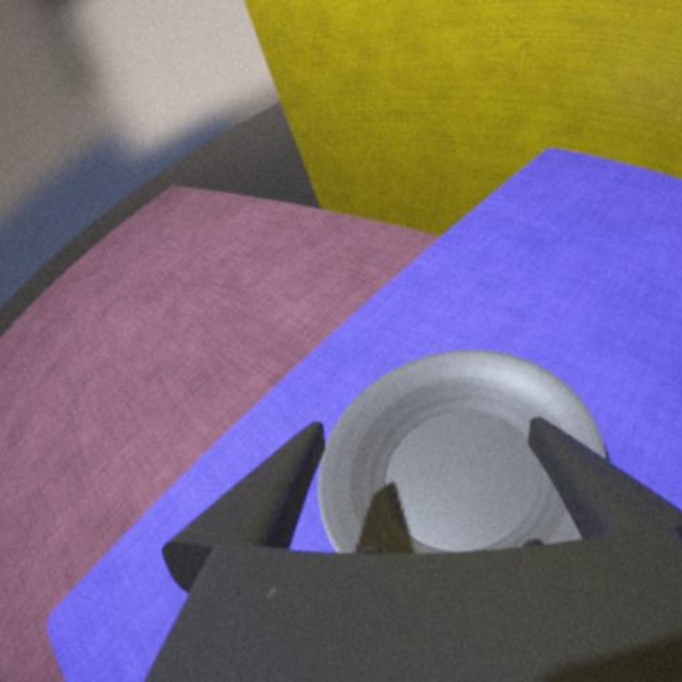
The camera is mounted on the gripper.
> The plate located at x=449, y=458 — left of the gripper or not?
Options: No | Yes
No
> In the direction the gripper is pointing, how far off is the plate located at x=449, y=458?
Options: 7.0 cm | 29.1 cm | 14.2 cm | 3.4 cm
3.4 cm
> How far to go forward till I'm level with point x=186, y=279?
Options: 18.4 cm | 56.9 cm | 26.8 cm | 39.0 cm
26.8 cm
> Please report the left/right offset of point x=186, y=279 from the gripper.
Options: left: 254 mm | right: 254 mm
left: 254 mm
